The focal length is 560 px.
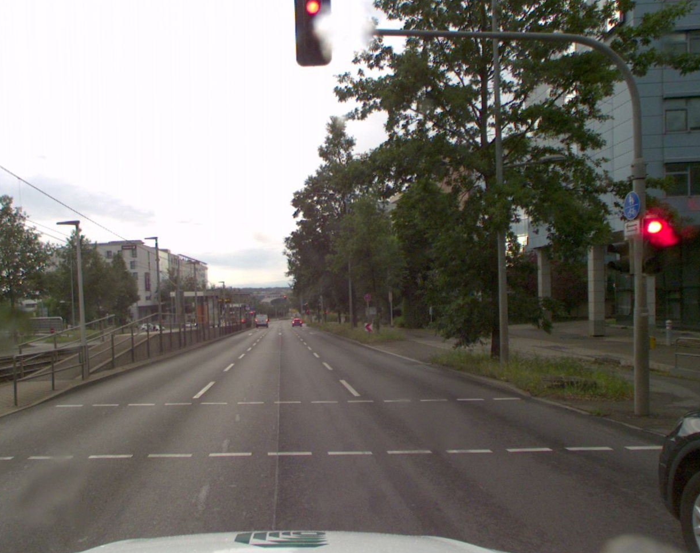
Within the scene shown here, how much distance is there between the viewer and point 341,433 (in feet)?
24.7

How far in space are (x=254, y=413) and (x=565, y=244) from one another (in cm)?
1003

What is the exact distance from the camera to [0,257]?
45.9m

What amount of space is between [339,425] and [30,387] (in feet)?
27.9

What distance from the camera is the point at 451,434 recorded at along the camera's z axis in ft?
24.6

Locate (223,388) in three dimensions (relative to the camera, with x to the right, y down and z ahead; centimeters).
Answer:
(-299, 255, 1235)

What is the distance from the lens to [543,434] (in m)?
7.53

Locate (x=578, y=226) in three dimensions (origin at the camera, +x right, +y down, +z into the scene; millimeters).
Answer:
(5107, -1080, 13819)

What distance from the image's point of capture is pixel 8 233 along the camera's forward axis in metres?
48.0

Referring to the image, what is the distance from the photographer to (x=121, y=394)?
37.5 feet

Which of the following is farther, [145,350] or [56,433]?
[145,350]

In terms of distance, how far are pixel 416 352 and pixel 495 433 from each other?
17.2 metres

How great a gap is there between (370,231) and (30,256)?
3439 centimetres

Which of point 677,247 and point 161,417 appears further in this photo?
point 677,247

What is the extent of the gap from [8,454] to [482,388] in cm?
934

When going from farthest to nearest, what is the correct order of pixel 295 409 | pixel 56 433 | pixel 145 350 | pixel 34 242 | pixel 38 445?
pixel 34 242, pixel 145 350, pixel 295 409, pixel 56 433, pixel 38 445

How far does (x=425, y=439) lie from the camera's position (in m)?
7.10

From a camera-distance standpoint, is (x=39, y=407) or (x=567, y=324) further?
(x=567, y=324)

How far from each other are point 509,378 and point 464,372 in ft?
7.85

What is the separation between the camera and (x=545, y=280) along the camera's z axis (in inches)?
1771

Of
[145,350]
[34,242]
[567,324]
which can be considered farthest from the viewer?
[34,242]

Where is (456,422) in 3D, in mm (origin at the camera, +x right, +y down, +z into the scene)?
(1501, 2140, 8334)

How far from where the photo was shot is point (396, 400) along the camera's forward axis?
10.6m
